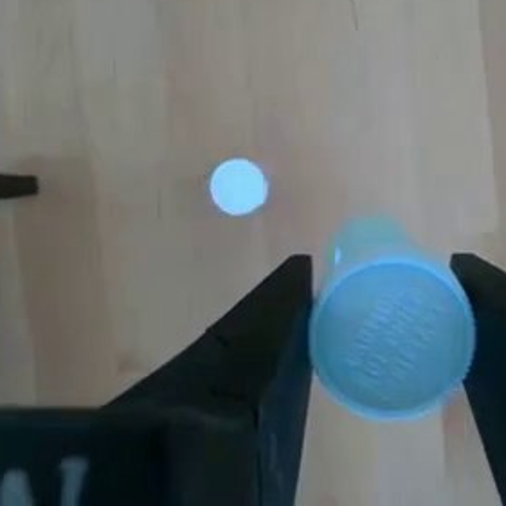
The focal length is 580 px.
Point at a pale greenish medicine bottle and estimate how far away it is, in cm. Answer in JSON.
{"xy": [391, 334], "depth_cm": 8.5}
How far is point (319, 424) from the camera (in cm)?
34.3
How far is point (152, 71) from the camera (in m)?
0.331
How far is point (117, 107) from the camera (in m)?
0.331
